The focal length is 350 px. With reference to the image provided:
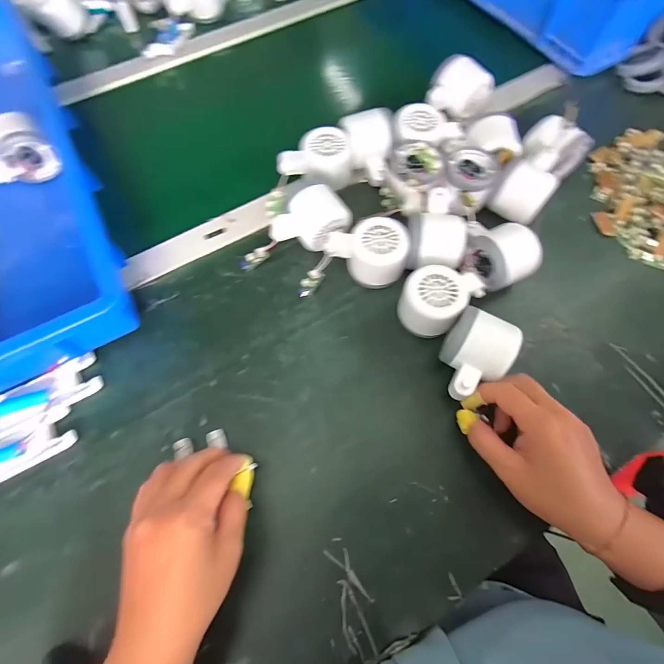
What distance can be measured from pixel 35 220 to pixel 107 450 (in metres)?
0.304

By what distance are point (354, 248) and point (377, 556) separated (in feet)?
0.908

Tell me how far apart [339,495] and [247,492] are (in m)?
0.080

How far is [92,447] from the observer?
0.321 meters

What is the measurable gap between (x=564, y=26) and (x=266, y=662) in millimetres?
794

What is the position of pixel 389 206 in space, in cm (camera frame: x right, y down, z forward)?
(6.7, -14.6, 40.6)

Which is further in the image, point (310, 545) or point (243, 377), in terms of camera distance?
point (243, 377)

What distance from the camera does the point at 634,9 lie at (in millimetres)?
433

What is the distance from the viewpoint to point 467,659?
234 mm

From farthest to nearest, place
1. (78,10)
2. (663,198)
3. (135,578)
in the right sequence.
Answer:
1. (78,10)
2. (663,198)
3. (135,578)

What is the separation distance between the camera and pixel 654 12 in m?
0.467

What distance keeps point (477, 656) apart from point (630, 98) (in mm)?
697

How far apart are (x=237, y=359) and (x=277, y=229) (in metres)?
0.144

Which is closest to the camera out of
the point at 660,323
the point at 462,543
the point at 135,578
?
the point at 135,578

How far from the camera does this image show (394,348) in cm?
35.5

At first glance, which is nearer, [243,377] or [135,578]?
[135,578]

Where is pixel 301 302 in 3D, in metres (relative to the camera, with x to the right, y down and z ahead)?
(-0.034, -0.033, 0.380)

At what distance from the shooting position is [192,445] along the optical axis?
0.318m

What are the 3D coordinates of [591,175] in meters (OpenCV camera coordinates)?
(0.322, -0.194, 0.435)

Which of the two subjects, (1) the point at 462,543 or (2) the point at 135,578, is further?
(1) the point at 462,543

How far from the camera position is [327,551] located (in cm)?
29.3

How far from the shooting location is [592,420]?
1.071ft

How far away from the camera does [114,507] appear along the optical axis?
0.308 metres
